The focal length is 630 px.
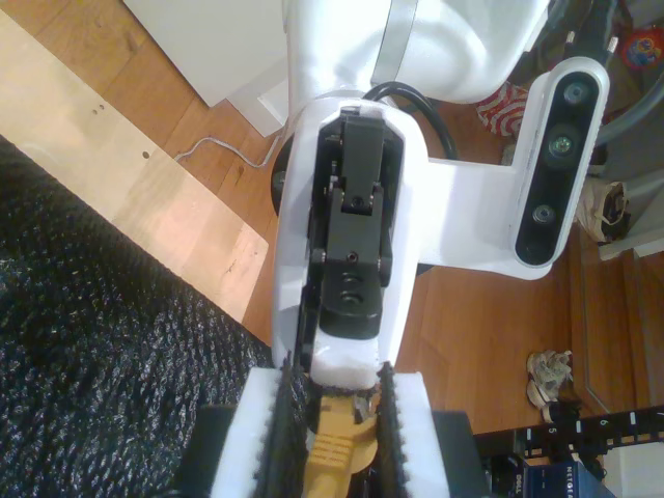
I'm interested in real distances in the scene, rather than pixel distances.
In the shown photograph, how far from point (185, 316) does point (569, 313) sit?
3253 millimetres

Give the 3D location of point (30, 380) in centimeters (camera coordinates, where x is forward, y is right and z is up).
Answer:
(41.4, -20.1, -8.7)

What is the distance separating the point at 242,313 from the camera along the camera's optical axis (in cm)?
70.2

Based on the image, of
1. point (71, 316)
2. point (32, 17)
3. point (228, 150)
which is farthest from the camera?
point (228, 150)

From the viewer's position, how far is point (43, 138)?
0.58 metres

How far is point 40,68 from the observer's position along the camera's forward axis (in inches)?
23.61

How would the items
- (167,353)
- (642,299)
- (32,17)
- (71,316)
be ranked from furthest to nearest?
1. (642,299)
2. (32,17)
3. (167,353)
4. (71,316)

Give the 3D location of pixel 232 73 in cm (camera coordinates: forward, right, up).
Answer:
(177.5, -29.9, 48.5)

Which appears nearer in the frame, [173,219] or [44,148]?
[44,148]

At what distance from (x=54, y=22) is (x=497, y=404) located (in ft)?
6.77

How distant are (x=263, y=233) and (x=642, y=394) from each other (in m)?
2.65

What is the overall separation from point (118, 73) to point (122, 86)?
3.7 centimetres

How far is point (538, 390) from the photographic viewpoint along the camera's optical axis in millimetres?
2847

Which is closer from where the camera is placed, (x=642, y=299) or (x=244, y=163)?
(x=244, y=163)

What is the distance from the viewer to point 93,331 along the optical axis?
45.4cm

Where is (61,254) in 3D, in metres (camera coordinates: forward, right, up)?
(0.451, -0.197, -0.006)

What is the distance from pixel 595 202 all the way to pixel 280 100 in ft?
9.64

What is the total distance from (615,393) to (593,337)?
31.3cm

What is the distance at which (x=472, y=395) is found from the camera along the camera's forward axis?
2.45m

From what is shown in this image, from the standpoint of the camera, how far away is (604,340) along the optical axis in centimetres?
344.4

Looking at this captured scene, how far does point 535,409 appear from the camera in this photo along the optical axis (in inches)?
111.90

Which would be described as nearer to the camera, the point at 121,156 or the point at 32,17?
the point at 121,156

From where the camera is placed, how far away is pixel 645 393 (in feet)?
11.60
